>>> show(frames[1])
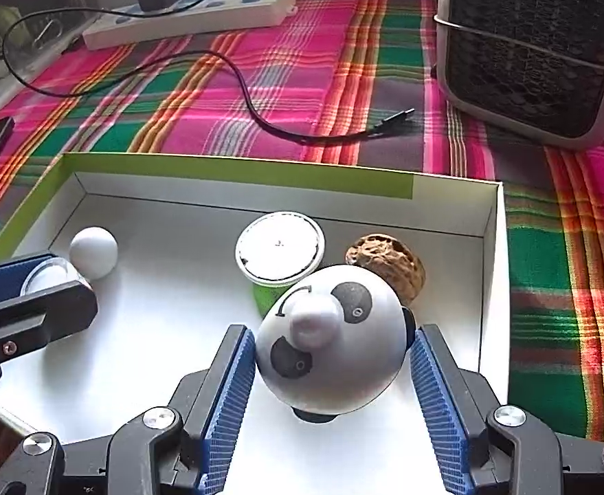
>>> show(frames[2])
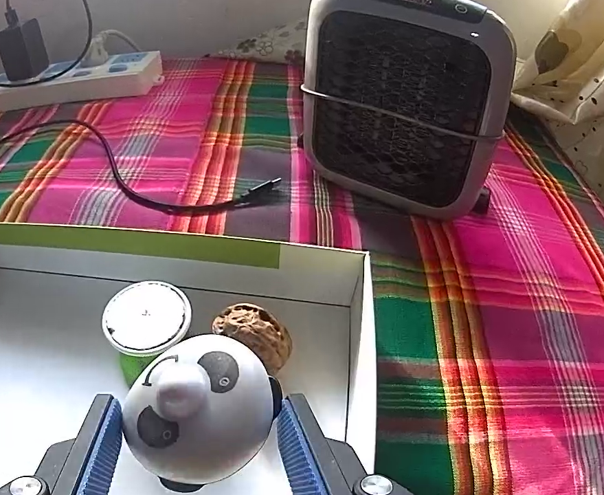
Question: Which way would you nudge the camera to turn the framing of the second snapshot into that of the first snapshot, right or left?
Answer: Left

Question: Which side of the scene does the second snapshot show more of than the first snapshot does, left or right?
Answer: Right

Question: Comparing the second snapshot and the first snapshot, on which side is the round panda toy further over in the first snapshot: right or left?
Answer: Right

